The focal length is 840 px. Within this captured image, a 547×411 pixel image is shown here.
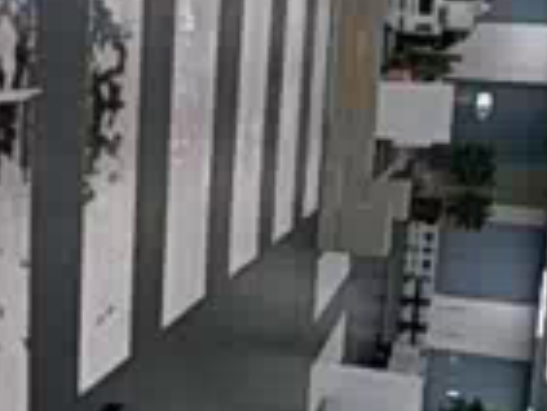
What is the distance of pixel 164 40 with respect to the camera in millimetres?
3088

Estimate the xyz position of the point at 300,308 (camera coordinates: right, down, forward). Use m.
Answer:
(0.192, 0.776, 6.407)

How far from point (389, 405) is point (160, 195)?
5107mm

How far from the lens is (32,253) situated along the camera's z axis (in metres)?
2.28

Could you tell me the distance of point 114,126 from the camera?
2.73 metres

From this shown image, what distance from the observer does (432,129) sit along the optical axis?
895.2cm

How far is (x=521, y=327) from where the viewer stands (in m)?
14.11

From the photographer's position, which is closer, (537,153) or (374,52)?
(374,52)

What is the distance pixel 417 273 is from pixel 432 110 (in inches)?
242.41

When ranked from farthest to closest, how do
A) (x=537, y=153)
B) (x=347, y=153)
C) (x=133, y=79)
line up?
(x=537, y=153) → (x=347, y=153) → (x=133, y=79)

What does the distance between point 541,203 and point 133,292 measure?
11968 mm

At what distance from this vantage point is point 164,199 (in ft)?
10.69

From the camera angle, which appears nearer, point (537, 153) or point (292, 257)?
point (292, 257)

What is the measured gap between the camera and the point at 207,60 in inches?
141.11

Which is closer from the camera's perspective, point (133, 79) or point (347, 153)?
point (133, 79)

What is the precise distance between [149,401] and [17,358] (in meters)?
1.13

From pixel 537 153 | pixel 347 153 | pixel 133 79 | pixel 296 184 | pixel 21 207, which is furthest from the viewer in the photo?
pixel 537 153

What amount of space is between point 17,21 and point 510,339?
43.150 ft

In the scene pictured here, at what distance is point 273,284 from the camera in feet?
17.40

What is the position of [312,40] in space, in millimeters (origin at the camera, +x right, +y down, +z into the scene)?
(251, -1114, 5698)

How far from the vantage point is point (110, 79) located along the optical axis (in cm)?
264.6

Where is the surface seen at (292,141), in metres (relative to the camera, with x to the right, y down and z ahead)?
(0.115, -0.416, 5.470)

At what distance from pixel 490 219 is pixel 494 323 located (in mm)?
1739
